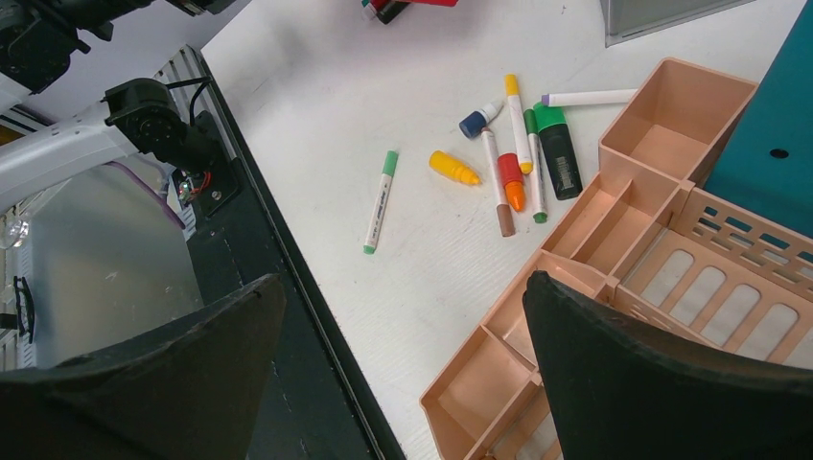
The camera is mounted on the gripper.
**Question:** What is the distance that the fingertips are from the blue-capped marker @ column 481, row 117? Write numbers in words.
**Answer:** Thirteen inches

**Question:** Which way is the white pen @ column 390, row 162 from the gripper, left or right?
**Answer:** Left

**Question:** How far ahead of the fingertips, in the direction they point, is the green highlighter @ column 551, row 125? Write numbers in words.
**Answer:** Ten inches

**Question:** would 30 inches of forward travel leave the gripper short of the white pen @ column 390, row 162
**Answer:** No

